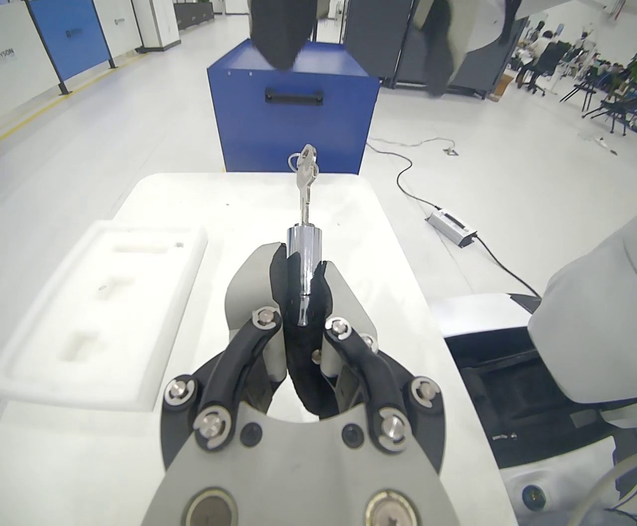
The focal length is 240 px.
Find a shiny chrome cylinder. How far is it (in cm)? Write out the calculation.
Location: (304, 238)
Edges: (304, 224), (304, 326)
Apparent span = 326 − 224 = 102 px
Real span ≈ 5.0 cm
Distance from the camera = focal length × real span / apparent span = 240 × 5.0 / 102 = 11.8 cm
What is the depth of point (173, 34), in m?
4.756
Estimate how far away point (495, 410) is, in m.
0.589
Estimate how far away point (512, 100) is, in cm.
384.8
